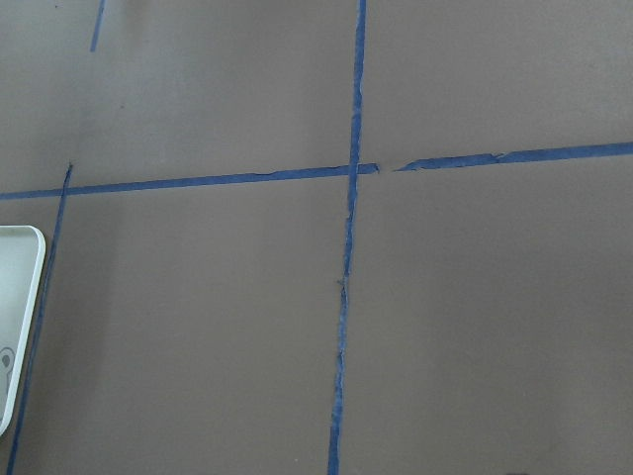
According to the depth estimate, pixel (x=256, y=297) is forty-four centimetres from the camera.
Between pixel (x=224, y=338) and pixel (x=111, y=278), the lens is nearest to pixel (x=224, y=338).
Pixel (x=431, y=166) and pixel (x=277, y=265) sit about seventeen centimetres from each other.
